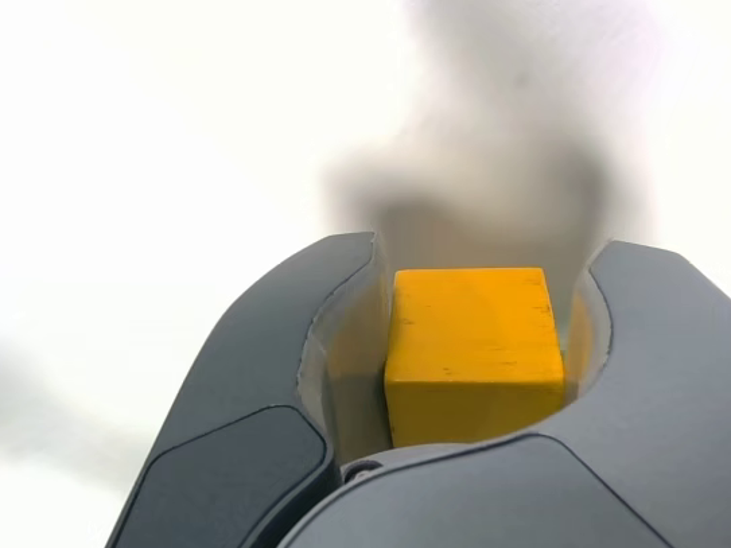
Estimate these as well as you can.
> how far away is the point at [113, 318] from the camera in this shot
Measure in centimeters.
21.7
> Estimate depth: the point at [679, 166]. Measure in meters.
0.152
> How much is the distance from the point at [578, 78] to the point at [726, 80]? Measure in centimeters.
3.9
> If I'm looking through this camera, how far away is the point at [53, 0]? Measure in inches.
6.0
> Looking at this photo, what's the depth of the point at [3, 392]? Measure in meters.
0.253
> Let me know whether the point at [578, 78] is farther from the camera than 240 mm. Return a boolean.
false
